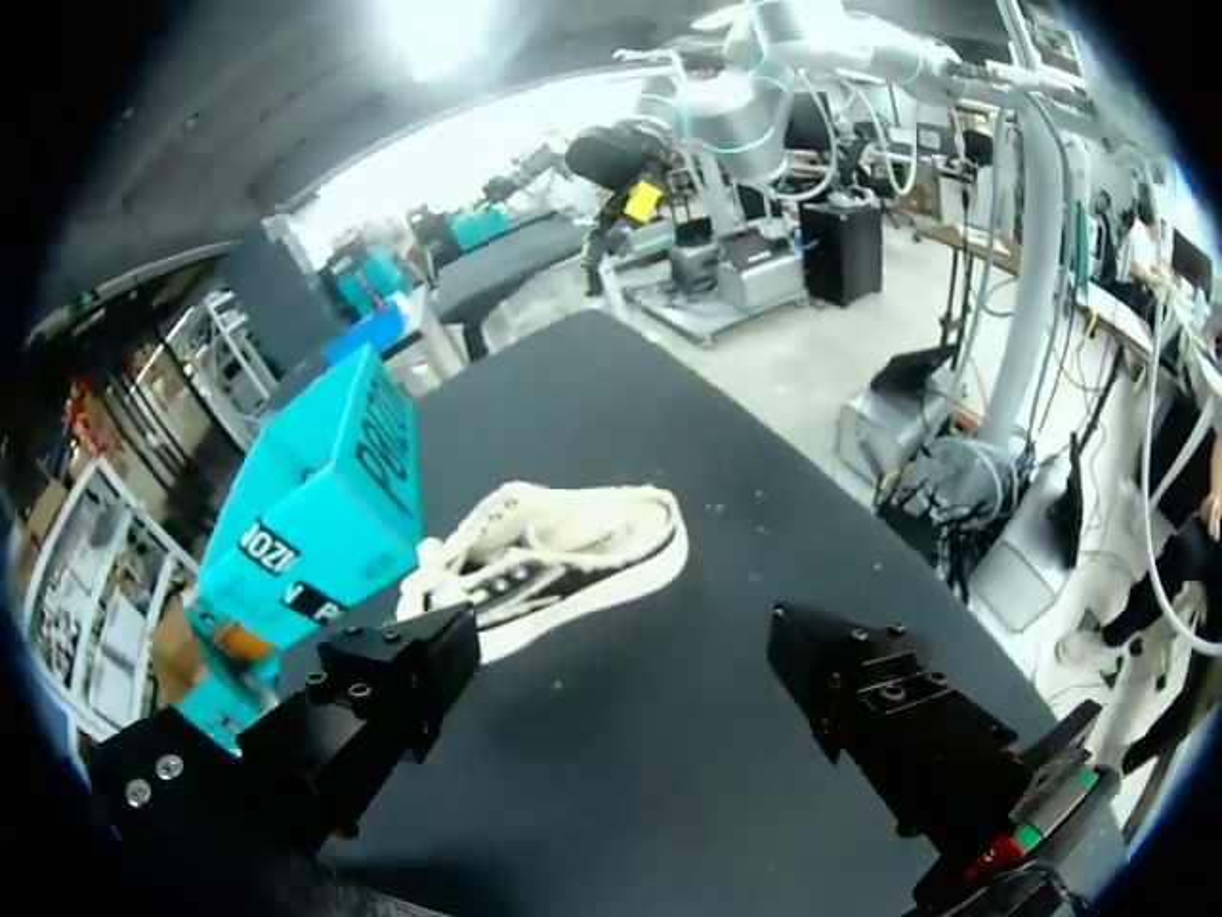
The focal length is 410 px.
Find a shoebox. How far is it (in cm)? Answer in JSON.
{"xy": [319, 524], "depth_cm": 30.9}
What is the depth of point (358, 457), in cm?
35.3
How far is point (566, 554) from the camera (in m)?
0.258
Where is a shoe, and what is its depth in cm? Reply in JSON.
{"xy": [541, 558], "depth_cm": 24.9}
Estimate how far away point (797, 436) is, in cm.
134.3
